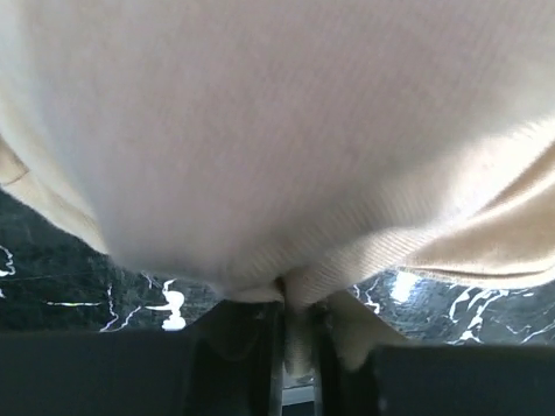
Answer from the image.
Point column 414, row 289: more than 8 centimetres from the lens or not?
yes
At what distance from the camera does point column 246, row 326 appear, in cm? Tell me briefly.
About 8.6 centimetres.
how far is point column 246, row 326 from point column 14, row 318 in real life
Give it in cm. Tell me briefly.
Estimated: 10.6 centimetres.
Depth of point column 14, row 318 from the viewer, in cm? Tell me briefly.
15.4 centimetres from the camera.
